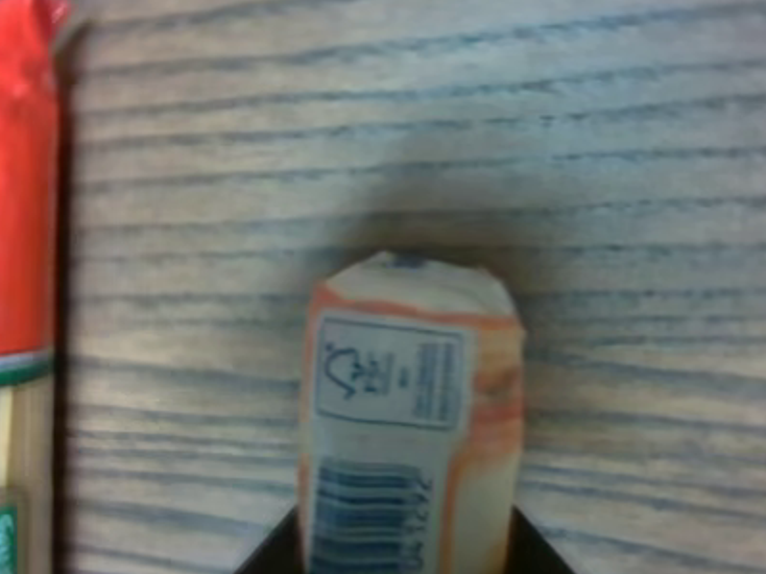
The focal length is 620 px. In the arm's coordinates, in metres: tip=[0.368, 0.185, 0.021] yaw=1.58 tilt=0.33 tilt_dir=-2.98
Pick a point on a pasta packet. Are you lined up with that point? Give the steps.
Pasta packet: at (413, 333)
Going straight down, the gripper lands at: (409, 533)
Gap right in the picture ≈ 0.001 m
Gap up in the picture ≈ 0.034 m
Picture right, in the arm's axes = (cos(yaw), sin(yaw)) = (cos(1.58), sin(1.58)) = (-0.009, 1.000)
Picture up, in the arm's axes = (-sin(yaw), cos(yaw)) = (-1.000, -0.009)
Move = gap right · picture right + gap up · picture up = 0.001 · (-0.009, 1.000) + 0.034 · (-1.000, -0.009) = (-0.034, 0.001) m
New position = tip + move = (0.368, 0.185) + (-0.034, 0.001) = (0.334, 0.186) m
Distance to move = √((-0.034)² + 0.001²) = 0.034 m
Lined up (within 0.02 m)? 0.034 ≥ 0.02, so no
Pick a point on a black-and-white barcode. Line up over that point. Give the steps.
Black-and-white barcode: at (371, 496)
Going straight down, the gripper lands at: (409, 533)
Gap right in the picture ≈ -0.003 m
Gap up in the picture ≈ 0.016 m
Picture right, in the arm's axes = (cos(yaw), sin(yaw)) = (cos(1.58), sin(1.58)) = (-0.009, 1.000)
Picture up, in the arm's axes = (-sin(yaw), cos(yaw)) = (-1.000, -0.009)
Move = gap right · picture right + gap up · picture up = -0.003 · (-0.009, 1.000) + 0.016 · (-1.000, -0.009) = (-0.016, -0.003) m
New position = tip + move = (0.368, 0.185) + (-0.016, -0.003) = (0.352, 0.182) m
Distance to move = √((-0.016)² + (-0.003)²) = 0.016 m
Lined up to begin with (within 0.02 m)? 0.016 < 0.02, so yes
